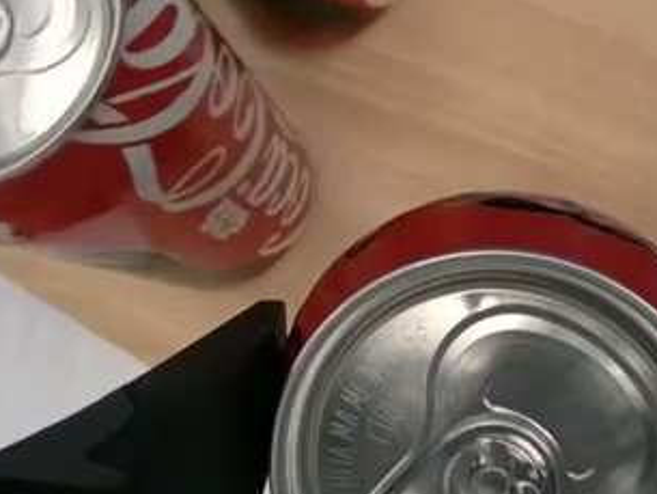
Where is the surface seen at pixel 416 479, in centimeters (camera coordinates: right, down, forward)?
(1.0, 2.7, 8.0)

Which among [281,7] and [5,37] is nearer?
[5,37]

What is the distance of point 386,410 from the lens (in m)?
0.08

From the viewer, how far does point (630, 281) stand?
0.257 feet

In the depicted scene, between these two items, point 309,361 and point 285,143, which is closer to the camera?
point 309,361

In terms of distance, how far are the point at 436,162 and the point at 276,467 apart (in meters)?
0.15

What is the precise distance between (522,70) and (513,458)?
0.555 feet

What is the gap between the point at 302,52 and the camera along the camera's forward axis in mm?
235

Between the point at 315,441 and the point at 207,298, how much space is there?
0.494 feet

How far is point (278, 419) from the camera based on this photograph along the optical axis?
85mm

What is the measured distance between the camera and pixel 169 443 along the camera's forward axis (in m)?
0.07

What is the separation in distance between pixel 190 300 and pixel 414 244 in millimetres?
156

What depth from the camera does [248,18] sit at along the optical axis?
217mm

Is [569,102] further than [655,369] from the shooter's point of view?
Yes

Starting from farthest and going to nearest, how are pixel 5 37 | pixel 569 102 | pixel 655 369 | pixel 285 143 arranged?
pixel 569 102 > pixel 285 143 > pixel 5 37 > pixel 655 369

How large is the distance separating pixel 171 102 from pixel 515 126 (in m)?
0.13

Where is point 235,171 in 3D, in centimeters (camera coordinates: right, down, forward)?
(-2.0, -1.7, 15.6)

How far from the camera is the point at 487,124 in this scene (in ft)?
0.72

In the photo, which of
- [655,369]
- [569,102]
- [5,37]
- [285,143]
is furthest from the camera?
[569,102]

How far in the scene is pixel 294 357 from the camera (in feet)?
0.31

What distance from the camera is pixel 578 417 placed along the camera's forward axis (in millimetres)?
77

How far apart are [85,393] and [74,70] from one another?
0.31m

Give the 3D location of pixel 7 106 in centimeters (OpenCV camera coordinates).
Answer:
(-5.0, -2.2, 11.4)
